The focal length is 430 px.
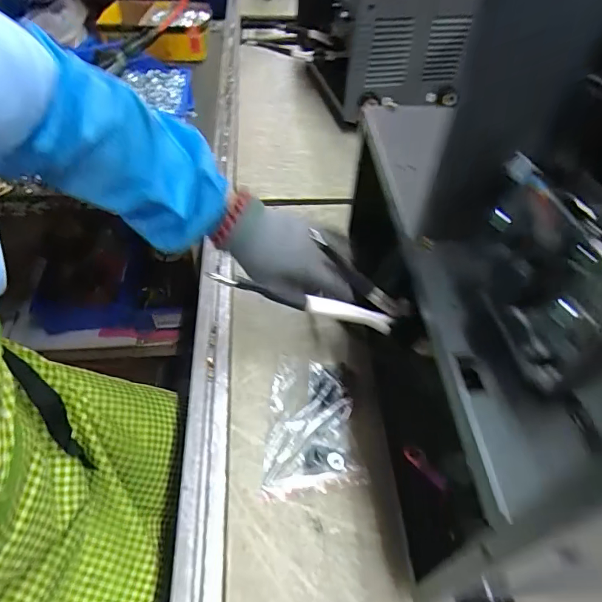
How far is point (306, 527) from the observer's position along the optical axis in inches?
14.99

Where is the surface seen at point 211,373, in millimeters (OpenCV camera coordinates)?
(-103, 84, 499)

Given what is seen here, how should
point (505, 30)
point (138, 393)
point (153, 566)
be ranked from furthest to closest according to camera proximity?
point (138, 393)
point (153, 566)
point (505, 30)

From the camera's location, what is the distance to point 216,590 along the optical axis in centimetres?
35.0

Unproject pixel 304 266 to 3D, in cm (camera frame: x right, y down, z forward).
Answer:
(0.3, -3.5, 43.9)

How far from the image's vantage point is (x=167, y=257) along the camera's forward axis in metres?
1.15

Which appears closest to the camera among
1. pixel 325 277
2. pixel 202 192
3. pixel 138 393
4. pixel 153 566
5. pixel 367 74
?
pixel 202 192

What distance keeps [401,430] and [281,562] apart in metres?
0.16

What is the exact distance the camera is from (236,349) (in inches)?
20.17

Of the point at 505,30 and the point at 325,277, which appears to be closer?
the point at 505,30

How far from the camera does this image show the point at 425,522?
0.34 meters

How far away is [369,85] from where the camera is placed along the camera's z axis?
0.82 metres

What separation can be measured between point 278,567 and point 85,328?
0.85m

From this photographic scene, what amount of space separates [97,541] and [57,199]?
48.2 cm

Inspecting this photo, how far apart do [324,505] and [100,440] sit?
0.30m

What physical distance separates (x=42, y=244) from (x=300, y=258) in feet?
3.04

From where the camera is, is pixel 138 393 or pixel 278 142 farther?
pixel 278 142

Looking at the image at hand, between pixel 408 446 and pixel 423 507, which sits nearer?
pixel 423 507

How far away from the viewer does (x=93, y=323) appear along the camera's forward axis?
3.386 feet

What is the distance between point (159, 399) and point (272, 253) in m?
0.34

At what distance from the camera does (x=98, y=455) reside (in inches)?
20.34

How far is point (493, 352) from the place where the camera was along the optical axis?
24.7 cm

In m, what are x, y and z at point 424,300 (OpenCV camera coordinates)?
(0.095, 0.000, 0.333)
